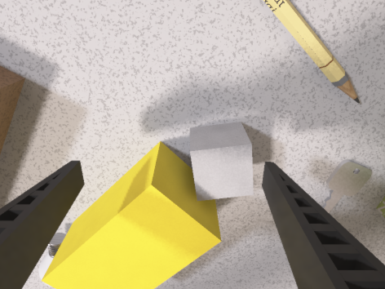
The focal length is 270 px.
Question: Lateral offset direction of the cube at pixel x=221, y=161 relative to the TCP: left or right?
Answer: right

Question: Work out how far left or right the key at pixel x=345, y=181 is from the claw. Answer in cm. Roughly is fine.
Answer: 11cm to the right

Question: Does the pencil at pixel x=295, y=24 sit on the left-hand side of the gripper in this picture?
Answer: no

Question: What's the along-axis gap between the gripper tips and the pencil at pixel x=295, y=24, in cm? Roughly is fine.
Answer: 4cm

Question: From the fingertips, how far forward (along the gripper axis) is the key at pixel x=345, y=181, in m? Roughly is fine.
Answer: 0.05m

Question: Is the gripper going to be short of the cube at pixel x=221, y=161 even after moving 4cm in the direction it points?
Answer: no

